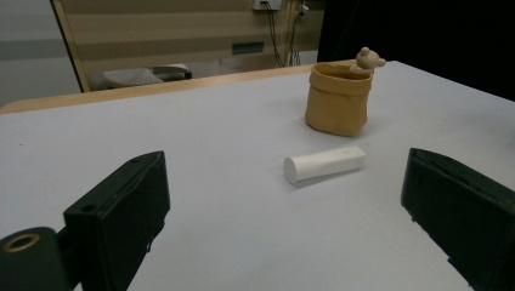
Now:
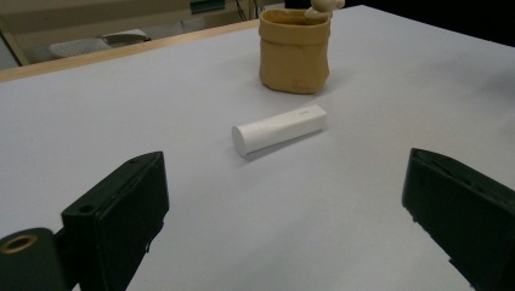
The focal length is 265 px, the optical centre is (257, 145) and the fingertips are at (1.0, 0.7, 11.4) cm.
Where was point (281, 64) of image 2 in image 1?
[326, 109]
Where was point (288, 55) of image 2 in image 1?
[333, 102]
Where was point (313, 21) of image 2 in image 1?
[358, 76]
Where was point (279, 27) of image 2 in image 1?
[328, 78]
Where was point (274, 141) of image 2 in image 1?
[320, 173]
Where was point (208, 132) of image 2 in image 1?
[261, 161]
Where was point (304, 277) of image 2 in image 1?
out of view
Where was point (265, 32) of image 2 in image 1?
[315, 81]
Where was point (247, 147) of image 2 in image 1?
[298, 175]
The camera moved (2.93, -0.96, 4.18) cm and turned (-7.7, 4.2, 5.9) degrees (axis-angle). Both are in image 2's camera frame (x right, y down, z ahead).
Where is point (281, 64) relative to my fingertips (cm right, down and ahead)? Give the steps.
Match in image 1: (326, 109)
Lens distortion: small
Corrected for the turn = (326, 109) rotated by (7.7, -4.2, -5.9) degrees = (301, 67)
Parallax in x = 301 - 281 = 20 px
Pixels from centre = 301 - 257 = 44 px
Depth = (focal length * move right - pixels from centre * move ahead) / parallax = (265 * 2.93 - 44 * 4.18) / 20 = (776.45 - 183.92) / 20 = 592.53 / 20 = 29.6 cm
Right of the camera = (x - centre x) * depth / focal length = (281 - 257) * 29.6 / 265 = 2.7 cm
Down from the camera = (y - centre y) * depth / focal length = (64 - 145) * 29.6 / 265 = -9.0 cm
Offset = (right, down, depth) - fingertips = (2.7, -9.0, 29.6) - (1.0, 0.7, 11.4) = (1.7, -9.7, 18.2) cm
Between the fingers? no
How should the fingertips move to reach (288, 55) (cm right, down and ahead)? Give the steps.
Match in image 1: (333, 102)
Lens distortion: small
Corrected for the turn = (333, 102) rotated by (7.7, -4.2, -5.9) degrees = (308, 59)
Parallax in x = 308 - 288 = 20 px
Pixels from centre = 308 - 257 = 51 px
Depth = (focal length * move right - pixels from centre * move ahead) / parallax = (265 * 2.93 - 51 * 4.18) / 20 = (776.45 - 213.18) / 20 = 563.27 / 20 = 28.2 cm
Right of the camera ≈ 3.3 cm
Down from the camera ≈ -9.7 cm
Offset = (right, down, depth) - fingertips = (3.3, -9.7, 28.2) - (1.0, 0.7, 11.4) = (2.3, -10.4, 16.8) cm
Between the fingers? no
